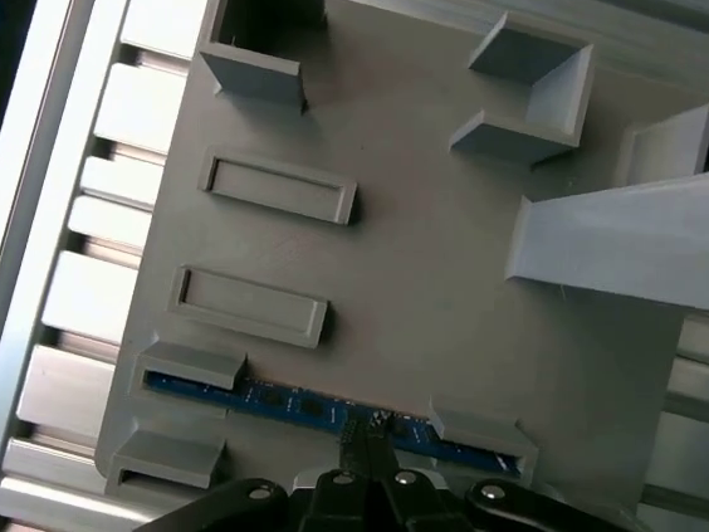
length the grey holder block at [228, 302] please
Give it in centimeters. Tell me briefly.
Answer:
It's 5.7cm long.
Let's figure out how wide the grey holder block at [228, 302] is. Give it in centimeters. Tell me briefly.
Answer:
Maybe 1.8cm.
Camera distance of the grey holder block at [228, 302] in centimeters? Tell me briefly.
Answer:
Estimated at 18.7cm.
